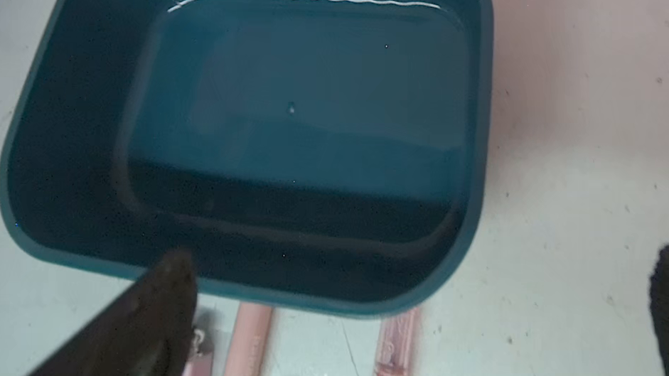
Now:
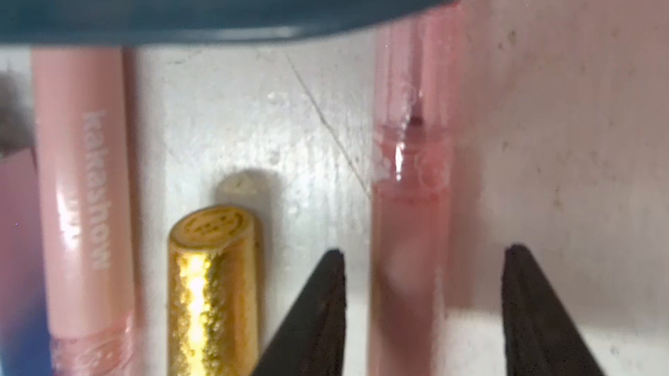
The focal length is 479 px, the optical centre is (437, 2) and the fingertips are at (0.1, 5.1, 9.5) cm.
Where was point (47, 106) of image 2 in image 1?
[239, 329]
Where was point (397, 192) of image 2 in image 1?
out of view
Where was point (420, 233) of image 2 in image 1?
out of view
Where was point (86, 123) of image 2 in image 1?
[252, 341]
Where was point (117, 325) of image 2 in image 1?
out of view
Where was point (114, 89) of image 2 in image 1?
[264, 327]
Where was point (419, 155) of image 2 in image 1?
out of view
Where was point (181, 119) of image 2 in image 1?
[287, 348]
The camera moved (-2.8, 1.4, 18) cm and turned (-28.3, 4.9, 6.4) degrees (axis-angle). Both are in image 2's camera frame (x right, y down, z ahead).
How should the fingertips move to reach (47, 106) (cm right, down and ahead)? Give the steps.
In image 1: (239, 329)
Lens distortion: small
With the camera's turn undone = (239, 329) rotated by (28.3, -4.9, -6.4) degrees = (251, 76)
Disparity in x = 251 - 47 = 204 px
Pixels from centre = 251 - 437 = -186 px
Depth = (focal length * move right - pixels from centre * move ahead) / disparity = (479 * (-2.8) - (-186) * 18) / 204 = (-1341.2 - (-3348)) / 204 = 2006.8 / 204 = 9.8 cm
Right of the camera = (x - centre x) * depth / focal length = (47 - 437) * 9.8 / 479 = -8.0 cm
Down from the camera = (y - centre y) * depth / focal length = (106 - 2) * 9.8 / 479 = 2.1 cm
Offset = (right, down, depth) - fingertips = (-8.0, 2.1, 9.8) - (0.1, 5.1, 9.5) = (-8.1, -3.0, 0.3) cm
Between the fingers? no
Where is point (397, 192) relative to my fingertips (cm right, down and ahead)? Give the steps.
In image 1: out of view, so can't triangulate
Estimated depth: about 10.3 cm
Right of the camera: about -0.9 cm
Down from the camera: about 3.8 cm
Offset = (right, down, depth) - fingertips = (-0.9, 3.8, 10.3) - (0.1, 5.1, 9.5) = (-1.0, -1.3, 0.8) cm
Between the fingers? maybe
